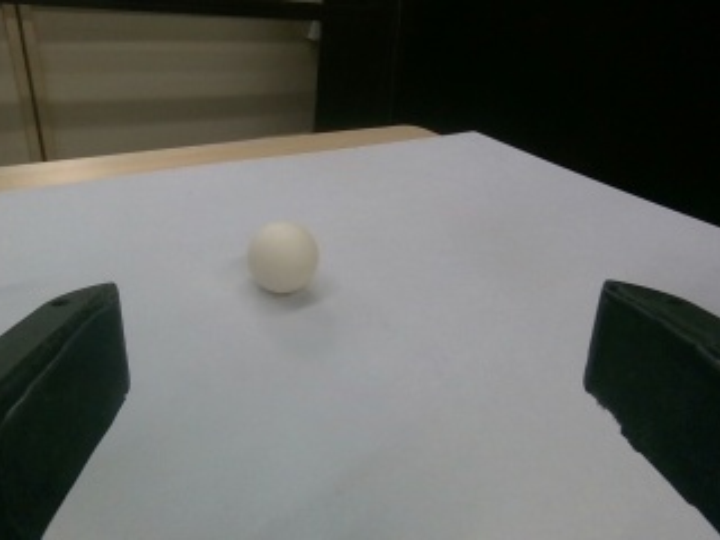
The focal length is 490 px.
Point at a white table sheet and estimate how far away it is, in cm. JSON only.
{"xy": [367, 408], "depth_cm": 21.7}
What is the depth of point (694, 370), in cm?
6.3
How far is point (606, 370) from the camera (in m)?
0.08
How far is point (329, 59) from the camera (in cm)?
137.1
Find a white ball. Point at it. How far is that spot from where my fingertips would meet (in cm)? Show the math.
Where the fingertips would meet: pixel (347, 302), depth ≈ 11.4 cm
White ball: pixel (284, 250), depth ≈ 25.9 cm
Forward = object depth − fingertip depth = 25.9 − 11.4 = 14.5 cm
Right of the fingertips ≈ -2.1 cm
Down from the fingertips ≈ -1.8 cm
Total distance = √(forward² + right² + down²) = √(14.5² + (-2.1)² + (-1.8)²) = 14.8 cm
